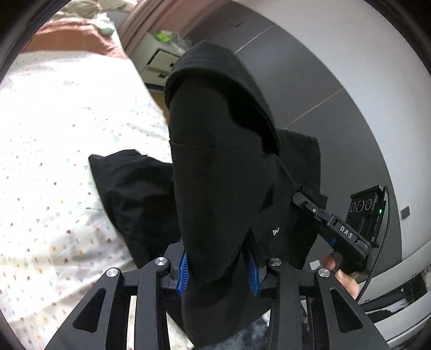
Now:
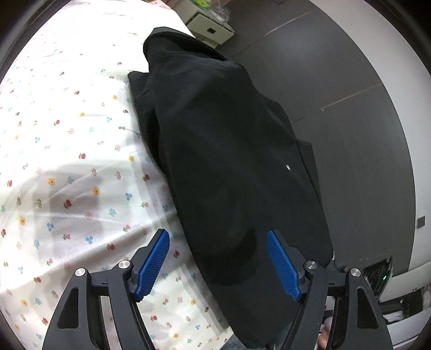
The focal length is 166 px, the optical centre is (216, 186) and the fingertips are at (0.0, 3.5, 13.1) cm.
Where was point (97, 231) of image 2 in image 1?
[85, 275]
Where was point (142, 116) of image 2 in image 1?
[102, 196]
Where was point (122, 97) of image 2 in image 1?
[86, 182]
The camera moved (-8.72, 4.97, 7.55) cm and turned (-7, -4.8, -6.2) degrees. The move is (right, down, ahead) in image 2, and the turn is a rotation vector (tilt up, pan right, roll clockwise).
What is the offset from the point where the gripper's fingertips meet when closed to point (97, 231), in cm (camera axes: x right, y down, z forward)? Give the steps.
Match in image 1: (85, 275)
Lens distortion: too large to triangulate
Depth ~ 11.1 cm
Right of the camera ~ -10.2 cm
Down from the camera ~ 3.8 cm
Offset = (right, down, depth) - fingertips = (-10.2, 3.8, 11.1) - (0.0, 3.5, 13.1) = (-10.2, 0.3, -2.0) cm
Would the fingertips close on that exact spot? no
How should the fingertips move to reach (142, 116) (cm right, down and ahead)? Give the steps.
Match in image 1: (102, 196)
Lens distortion: too large to triangulate
Depth ~ 15.3 cm
Right of the camera ~ -8.0 cm
Down from the camera ~ -7.5 cm
Offset = (right, down, depth) - fingertips = (-8.0, -7.5, 15.3) - (0.0, 3.5, 13.1) = (-8.0, -11.0, 2.2) cm
Would the fingertips close on that exact spot? no
